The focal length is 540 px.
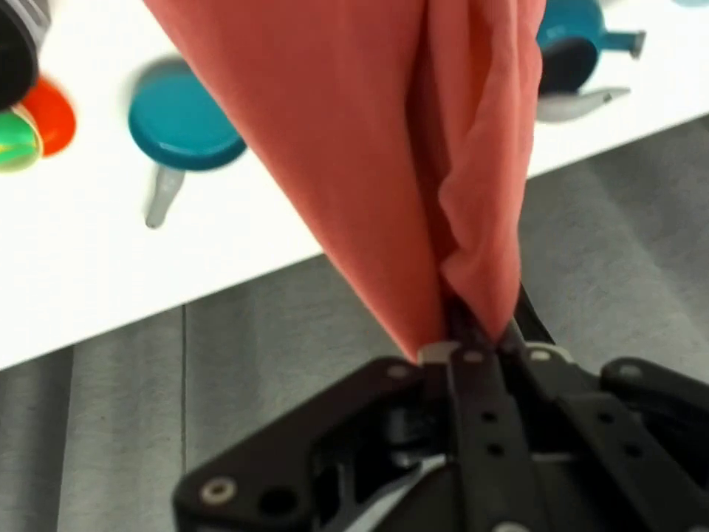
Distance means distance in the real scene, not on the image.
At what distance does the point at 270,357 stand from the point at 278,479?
0.930 meters

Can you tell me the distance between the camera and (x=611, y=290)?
0.883 metres

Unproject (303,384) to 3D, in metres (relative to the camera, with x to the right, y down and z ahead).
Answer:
(-0.090, 0.210, 0.962)

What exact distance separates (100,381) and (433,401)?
1.094 m

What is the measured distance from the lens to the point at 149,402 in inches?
40.12

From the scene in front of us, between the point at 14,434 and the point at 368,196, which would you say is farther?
the point at 14,434

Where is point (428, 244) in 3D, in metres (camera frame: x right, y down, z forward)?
(0.021, -0.006, 0.154)

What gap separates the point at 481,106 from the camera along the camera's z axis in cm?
13.8

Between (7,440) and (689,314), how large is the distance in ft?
4.087

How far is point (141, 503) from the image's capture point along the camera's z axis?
936 mm

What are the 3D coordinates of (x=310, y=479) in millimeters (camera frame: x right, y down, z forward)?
(-7, 36, 92)

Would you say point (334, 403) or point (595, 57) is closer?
point (334, 403)

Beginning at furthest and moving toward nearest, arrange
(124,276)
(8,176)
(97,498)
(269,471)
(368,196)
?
1. (97,498)
2. (124,276)
3. (8,176)
4. (368,196)
5. (269,471)

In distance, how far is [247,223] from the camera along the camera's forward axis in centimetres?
66.5

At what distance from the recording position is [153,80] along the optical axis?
1.602 feet

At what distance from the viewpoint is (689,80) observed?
62.7cm

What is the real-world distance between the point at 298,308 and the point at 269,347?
8.9 cm

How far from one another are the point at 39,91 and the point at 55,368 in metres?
0.806

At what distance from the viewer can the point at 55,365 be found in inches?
44.16

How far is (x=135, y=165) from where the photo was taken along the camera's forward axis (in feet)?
1.869

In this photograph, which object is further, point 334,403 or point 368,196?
point 368,196

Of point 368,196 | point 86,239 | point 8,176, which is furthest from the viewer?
point 86,239

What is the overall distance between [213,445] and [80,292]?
15.26 inches
